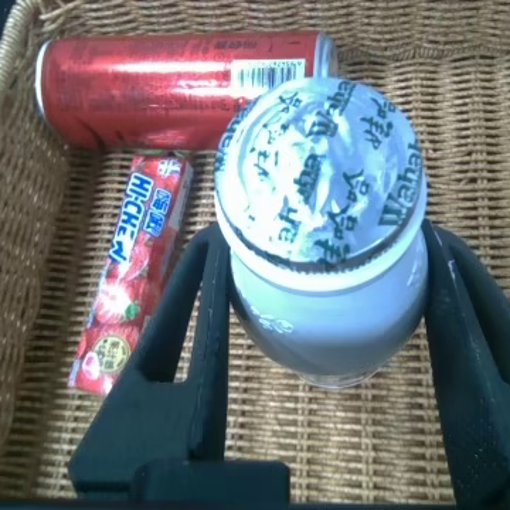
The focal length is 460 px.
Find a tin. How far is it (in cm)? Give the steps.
Position in the image: (138, 91)
Endpoints: (185, 34), (188, 149)
Apparent size = sqrt((188 - 185)**2 + (149 - 34)**2) = 115 px
Real size ~ 5.6 cm
Distance from the camera = focal length * real size / apparent size = 460 * 5.6 / 115 = 22.4 cm
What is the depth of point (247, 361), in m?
0.227
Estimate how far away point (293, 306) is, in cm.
9.1
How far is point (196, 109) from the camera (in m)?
0.225
